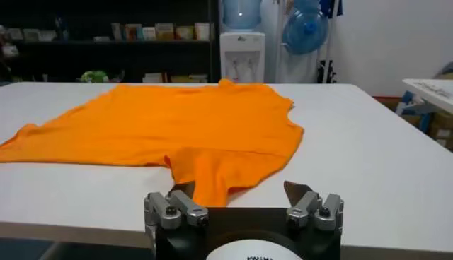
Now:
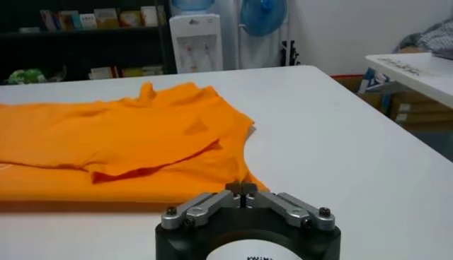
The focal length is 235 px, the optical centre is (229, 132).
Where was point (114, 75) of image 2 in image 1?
[164, 81]
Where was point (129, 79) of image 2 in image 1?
[198, 85]
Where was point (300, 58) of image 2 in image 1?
[337, 77]
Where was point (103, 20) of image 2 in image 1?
[161, 32]
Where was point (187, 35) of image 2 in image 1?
[234, 50]
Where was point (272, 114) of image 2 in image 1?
[320, 119]
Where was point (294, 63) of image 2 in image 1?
[331, 81]
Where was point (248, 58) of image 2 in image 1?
[286, 73]
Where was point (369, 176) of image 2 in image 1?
[397, 165]
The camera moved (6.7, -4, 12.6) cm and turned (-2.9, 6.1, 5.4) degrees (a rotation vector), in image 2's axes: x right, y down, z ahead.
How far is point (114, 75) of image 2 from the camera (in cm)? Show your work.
Same point in image 1: (164, 81)
Lens distortion: small
With the camera's turn undone = (164, 81) rotated by (2.9, -6.1, -5.4) degrees = (130, 74)
Shift in x = 130 − 114 = 16 px
Pixels from centre = 130 − 229 = -99 px
Depth = (focal length × move right − pixels from centre × move ahead) ÷ shift = (235 × 6.7 − (-99) × 12.6) ÷ 16 = (1574.5 − (-1247.4)) ÷ 16 = 2821.9 ÷ 16 = 176.4 cm
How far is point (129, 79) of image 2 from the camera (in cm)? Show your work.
Same point in image 1: (198, 85)
Lens distortion: small
With the camera's turn undone = (198, 85) rotated by (2.9, -6.1, -5.4) degrees = (167, 76)
Shift in x = 167 − 129 = 38 px
Pixels from centre = 167 − 229 = -62 px
Depth = (focal length × move right − pixels from centre × move ahead) ÷ shift = (235 × 6.7 − (-62) × 12.6) ÷ 38 = (1574.5 − (-781.2)) ÷ 38 = 2355.7 ÷ 38 = 62.0 cm
